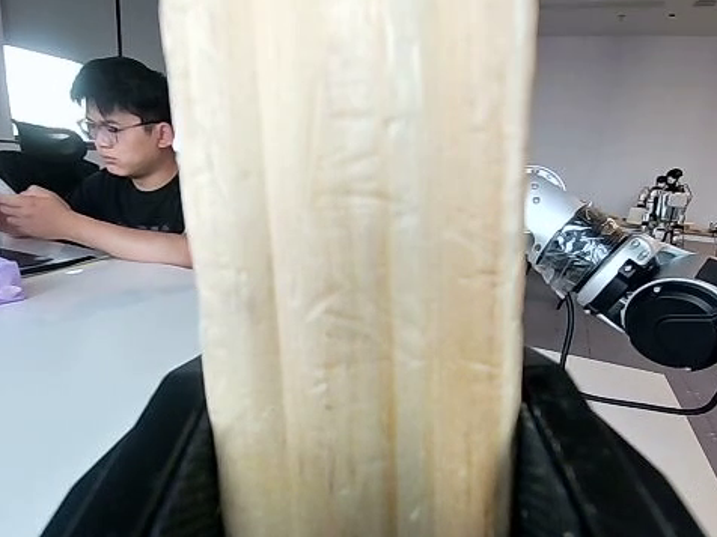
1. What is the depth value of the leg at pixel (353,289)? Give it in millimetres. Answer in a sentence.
The camera is separated from the leg at pixel (353,289) by 59 millimetres.
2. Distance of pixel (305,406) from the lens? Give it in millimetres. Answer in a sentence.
Seen from the camera, pixel (305,406) lies at a depth of 60 millimetres.
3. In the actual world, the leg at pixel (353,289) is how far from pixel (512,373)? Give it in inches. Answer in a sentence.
Pixel (512,373) lies at a distance from the leg at pixel (353,289) of about 1.0 inches.
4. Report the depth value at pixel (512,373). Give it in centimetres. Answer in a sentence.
Looking through the camera, pixel (512,373) is about 6.0 centimetres away.
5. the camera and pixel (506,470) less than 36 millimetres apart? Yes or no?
no
